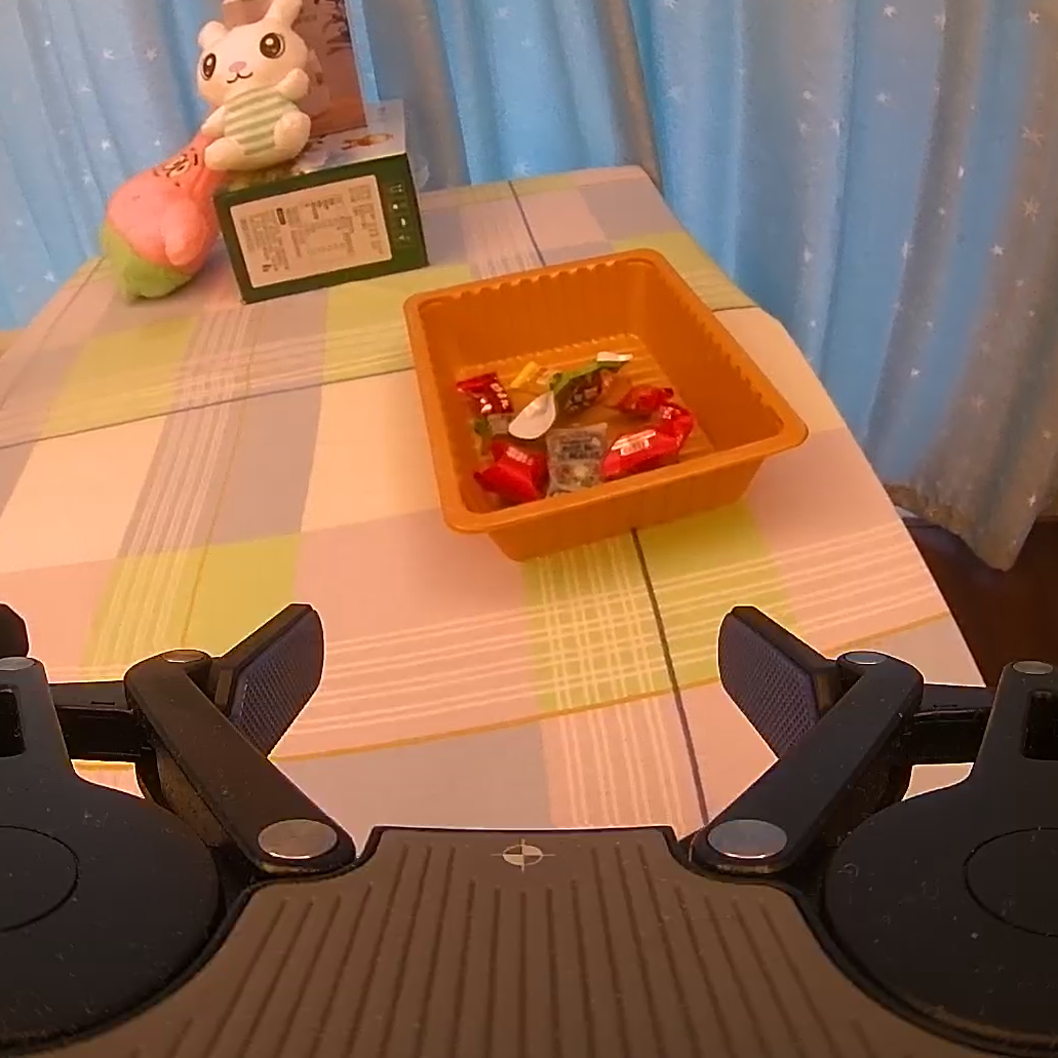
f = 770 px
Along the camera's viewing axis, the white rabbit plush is 68 centimetres out.
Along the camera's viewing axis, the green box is 74 centimetres out.
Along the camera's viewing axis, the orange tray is 64 centimetres out.
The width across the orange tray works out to 22 centimetres.
